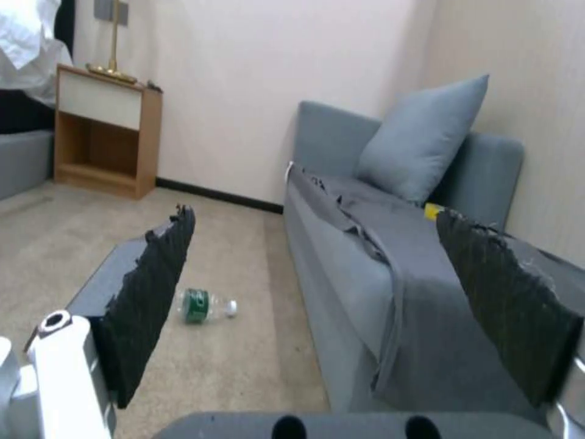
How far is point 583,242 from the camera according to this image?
913mm

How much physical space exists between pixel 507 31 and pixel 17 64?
2003mm

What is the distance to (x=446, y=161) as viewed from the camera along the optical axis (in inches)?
47.41

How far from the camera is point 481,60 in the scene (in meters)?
1.425

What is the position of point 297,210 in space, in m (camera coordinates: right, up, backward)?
(0.018, 0.031, -1.226)

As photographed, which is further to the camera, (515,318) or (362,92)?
(362,92)

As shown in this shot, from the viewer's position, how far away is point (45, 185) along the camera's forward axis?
141.1 cm

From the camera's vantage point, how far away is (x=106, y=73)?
1.454m

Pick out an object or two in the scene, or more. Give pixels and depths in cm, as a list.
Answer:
- green bottle (203, 305): 79.7 cm

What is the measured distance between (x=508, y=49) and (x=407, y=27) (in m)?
0.738

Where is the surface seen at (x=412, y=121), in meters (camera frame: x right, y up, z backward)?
(0.556, 0.346, -1.373)

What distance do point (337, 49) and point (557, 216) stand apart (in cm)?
132.4

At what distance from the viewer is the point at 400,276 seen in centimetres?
48.1

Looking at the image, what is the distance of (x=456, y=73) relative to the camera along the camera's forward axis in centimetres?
159.8

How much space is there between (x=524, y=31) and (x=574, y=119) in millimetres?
395

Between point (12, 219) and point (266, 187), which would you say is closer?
point (12, 219)

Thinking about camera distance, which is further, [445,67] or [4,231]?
[445,67]

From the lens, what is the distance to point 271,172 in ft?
6.374
